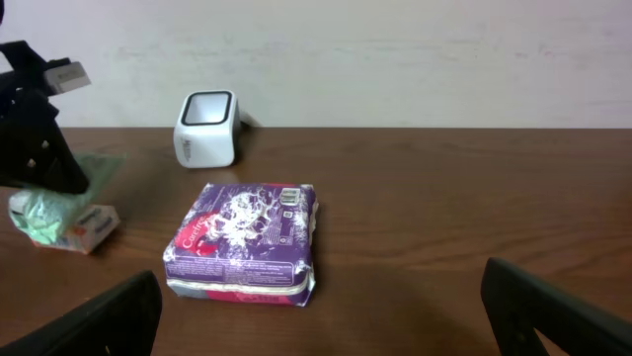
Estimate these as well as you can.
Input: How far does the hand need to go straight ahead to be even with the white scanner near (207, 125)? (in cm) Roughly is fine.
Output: 38 cm.
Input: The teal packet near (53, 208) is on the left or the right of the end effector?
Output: Left.
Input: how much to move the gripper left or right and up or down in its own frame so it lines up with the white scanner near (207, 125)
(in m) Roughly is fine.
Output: Left 0.16 m, down 0.05 m.
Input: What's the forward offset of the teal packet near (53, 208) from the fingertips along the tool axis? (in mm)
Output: 179 mm.
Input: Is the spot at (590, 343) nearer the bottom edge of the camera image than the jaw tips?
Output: Yes.
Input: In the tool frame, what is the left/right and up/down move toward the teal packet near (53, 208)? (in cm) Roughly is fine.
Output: Left 24 cm, down 8 cm.
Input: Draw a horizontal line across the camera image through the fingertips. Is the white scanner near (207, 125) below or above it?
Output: Above.
